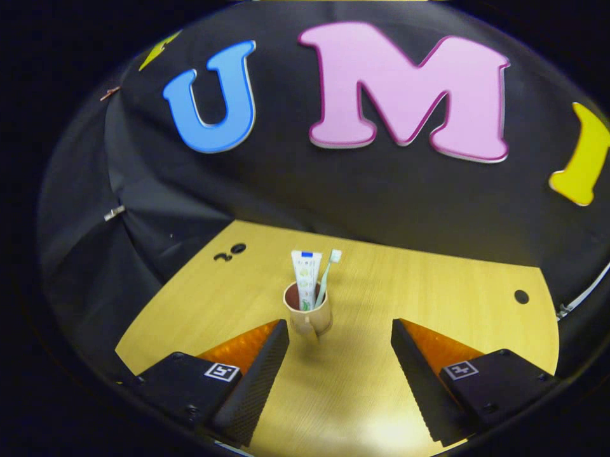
Estimate how far from the lens the point at column 386, row 361 is. A rough figure will do. -> 11 in
Estimate how far from the lens the toothpaste at column 307, row 276 is. A rough figure will do. -> 13 in
Estimate how far from the lens the point at column 511, row 197 is. A rough figure will do. -> 10 in
Estimate how far from the lens the cup at column 309, row 316 is. A rough figure will do. -> 12 in
Estimate how far from the lens the point at column 175, row 252 is. A rough figure will do. -> 31 in
